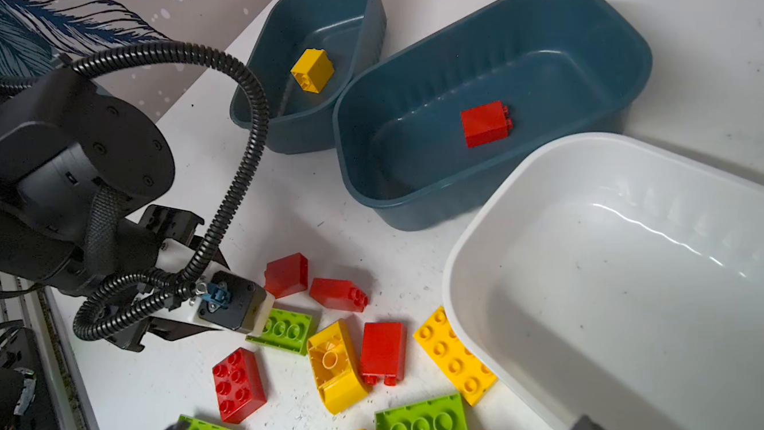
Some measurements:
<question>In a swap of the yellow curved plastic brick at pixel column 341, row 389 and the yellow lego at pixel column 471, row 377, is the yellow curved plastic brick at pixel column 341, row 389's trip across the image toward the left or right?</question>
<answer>right</answer>
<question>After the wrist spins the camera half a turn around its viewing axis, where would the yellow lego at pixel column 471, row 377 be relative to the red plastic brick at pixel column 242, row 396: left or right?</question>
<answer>left</answer>
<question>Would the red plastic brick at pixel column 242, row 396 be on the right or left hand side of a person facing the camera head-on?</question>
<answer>right</answer>
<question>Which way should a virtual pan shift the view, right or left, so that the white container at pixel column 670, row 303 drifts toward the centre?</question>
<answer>right</answer>
